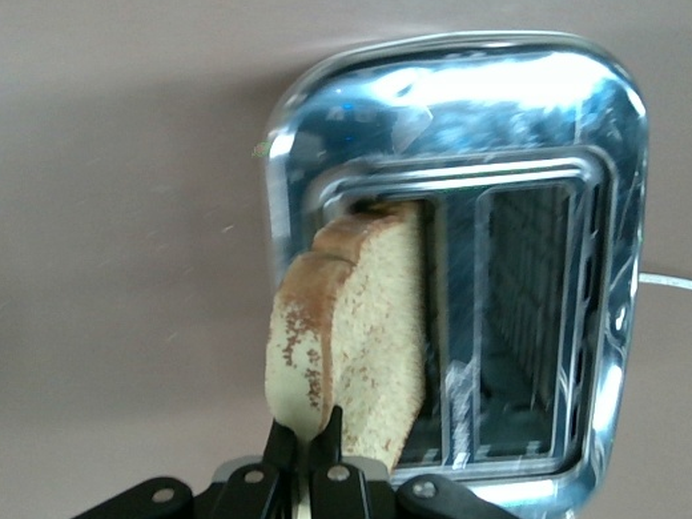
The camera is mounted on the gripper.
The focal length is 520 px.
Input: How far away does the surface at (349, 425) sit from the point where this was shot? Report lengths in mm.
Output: Looks like 178 mm.
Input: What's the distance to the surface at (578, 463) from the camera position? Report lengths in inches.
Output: The camera is 10.1 in from the surface at (578, 463).
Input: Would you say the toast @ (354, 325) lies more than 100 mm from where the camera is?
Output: Yes
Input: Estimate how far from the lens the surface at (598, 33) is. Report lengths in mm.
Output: 345 mm, roughly.
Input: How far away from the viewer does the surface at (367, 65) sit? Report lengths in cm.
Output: Looks like 18.6 cm.
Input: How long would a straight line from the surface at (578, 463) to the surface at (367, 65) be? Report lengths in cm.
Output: Somewhere around 21.3 cm.
